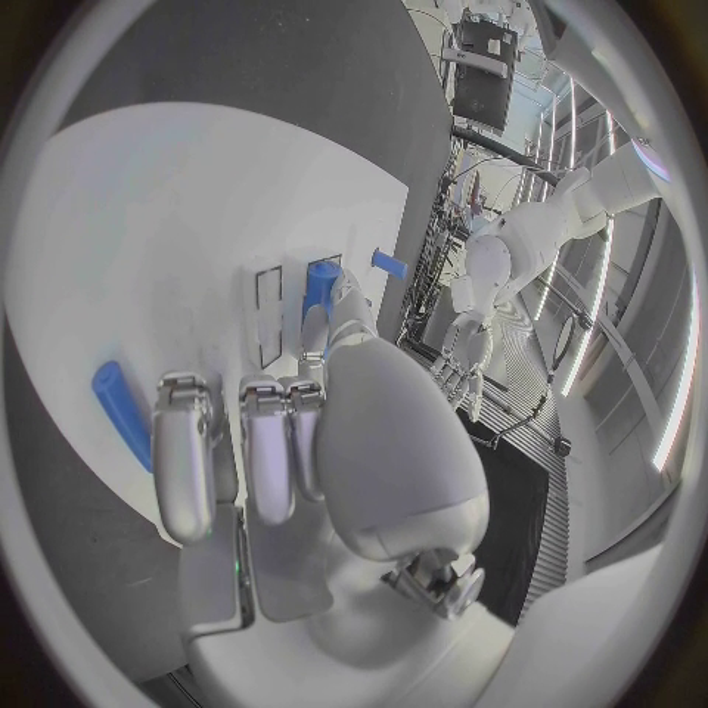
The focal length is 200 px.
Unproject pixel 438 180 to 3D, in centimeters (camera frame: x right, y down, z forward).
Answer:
(26.0, -39.6, 45.4)

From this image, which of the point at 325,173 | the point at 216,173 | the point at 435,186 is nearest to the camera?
the point at 216,173

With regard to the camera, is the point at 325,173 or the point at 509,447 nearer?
the point at 325,173

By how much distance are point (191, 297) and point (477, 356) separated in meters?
0.366

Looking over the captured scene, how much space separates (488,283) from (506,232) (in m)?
0.106

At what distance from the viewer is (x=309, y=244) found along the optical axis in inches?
5.55

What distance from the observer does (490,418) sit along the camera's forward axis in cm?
85.1

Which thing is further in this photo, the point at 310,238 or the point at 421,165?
the point at 421,165

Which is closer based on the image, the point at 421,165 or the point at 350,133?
the point at 350,133

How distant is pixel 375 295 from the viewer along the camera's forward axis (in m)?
0.320

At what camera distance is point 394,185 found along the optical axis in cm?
22.9

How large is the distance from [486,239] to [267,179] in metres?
0.329

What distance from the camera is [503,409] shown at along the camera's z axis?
32.58 inches

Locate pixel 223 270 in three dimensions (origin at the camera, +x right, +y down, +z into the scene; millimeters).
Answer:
(-66, -35, 91)

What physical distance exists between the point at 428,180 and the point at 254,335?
1.514 feet

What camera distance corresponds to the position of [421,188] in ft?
1.110

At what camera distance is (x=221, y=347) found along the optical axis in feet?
0.353

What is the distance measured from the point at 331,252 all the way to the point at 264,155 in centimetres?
9.4

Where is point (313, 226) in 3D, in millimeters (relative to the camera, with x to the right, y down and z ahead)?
(-26, -77, 138)

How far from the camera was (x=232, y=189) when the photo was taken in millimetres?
76

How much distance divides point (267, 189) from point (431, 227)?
615 mm

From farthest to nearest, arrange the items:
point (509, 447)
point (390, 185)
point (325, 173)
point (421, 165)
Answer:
point (509, 447) > point (421, 165) > point (390, 185) > point (325, 173)

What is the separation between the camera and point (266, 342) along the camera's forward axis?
0.129 m
